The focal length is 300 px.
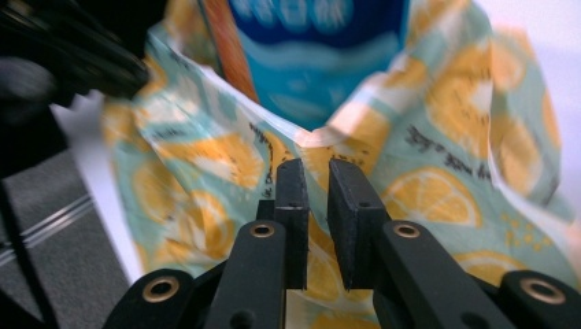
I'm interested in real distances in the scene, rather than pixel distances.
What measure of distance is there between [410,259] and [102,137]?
0.868 ft

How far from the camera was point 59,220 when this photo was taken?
1.080m

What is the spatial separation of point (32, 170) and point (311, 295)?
163.8cm

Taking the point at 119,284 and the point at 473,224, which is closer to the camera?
the point at 473,224

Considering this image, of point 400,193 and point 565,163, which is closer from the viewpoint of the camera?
point 400,193

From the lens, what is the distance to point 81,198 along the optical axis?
44.79 inches

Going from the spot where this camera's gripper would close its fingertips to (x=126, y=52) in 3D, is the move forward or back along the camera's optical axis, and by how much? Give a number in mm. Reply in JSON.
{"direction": "forward", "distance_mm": 105}

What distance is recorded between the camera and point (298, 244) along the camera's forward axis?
7.7 centimetres

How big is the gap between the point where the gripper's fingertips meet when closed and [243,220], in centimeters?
3.9

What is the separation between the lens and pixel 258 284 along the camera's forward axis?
53mm

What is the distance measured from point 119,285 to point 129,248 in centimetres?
88.0

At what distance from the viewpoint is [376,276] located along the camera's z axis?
7.3 centimetres

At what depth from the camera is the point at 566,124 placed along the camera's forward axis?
18.6 centimetres

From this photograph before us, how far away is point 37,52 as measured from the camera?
17.4 cm

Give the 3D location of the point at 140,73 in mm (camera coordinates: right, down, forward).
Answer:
(-108, -66, 215)

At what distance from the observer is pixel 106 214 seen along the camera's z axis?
0.193 meters

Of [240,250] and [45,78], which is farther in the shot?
[45,78]

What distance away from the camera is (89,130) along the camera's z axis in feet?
0.845

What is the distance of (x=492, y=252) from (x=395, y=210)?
0.107ft

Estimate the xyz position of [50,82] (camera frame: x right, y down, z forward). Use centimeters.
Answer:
(-14.9, -5.1, 18.4)

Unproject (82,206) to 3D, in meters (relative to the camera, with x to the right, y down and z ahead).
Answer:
(-0.776, 0.158, 1.108)

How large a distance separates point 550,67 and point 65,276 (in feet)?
4.005

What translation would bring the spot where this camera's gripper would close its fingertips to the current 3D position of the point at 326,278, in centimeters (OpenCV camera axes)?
(0.4, 3.3, -1.0)

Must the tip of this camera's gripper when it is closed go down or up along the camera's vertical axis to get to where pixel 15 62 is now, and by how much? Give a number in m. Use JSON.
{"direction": "up", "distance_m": 0.066}

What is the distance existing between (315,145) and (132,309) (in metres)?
0.081

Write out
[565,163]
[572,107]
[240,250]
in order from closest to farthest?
[240,250]
[565,163]
[572,107]

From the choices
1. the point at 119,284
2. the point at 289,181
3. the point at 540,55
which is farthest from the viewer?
the point at 119,284
